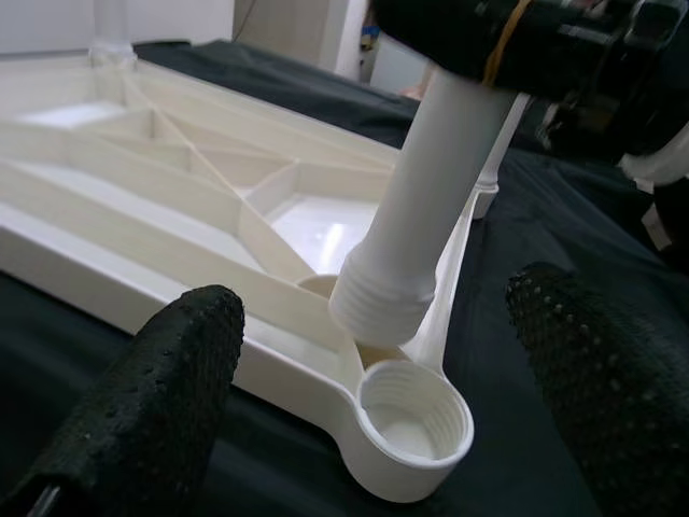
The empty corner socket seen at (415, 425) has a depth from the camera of 21.8 centimetres.
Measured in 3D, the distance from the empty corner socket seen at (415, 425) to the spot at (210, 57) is 86.4 centimetres.
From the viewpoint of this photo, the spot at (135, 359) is 6.6 centimetres away.
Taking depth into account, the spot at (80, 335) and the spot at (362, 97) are 74.1 centimetres apart.
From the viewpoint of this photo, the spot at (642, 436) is 6.1 centimetres away.
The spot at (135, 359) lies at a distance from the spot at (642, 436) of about 7.5 centimetres.
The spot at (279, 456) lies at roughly 20.9 centimetres from the camera.
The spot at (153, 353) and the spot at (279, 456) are 16.3 centimetres apart.
